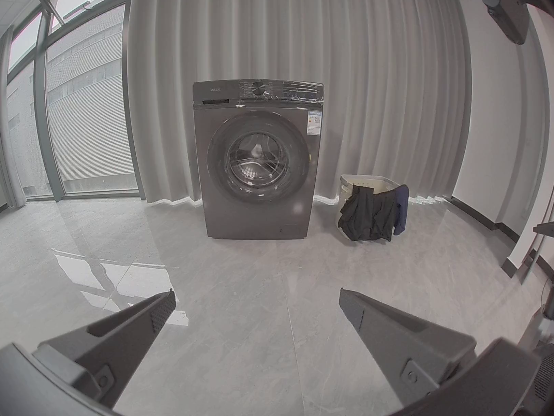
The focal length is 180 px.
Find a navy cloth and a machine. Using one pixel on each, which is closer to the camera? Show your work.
Navy cloth: at (402, 190), depth ≈ 83.5 cm
Machine: at (257, 128), depth ≈ 75.9 cm
Compare the depths: 75.9 < 83.5
Closer: machine
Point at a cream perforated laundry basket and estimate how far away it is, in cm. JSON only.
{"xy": [377, 183], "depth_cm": 107.9}
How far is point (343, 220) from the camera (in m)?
0.92
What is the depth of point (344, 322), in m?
0.55
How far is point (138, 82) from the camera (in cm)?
103.1
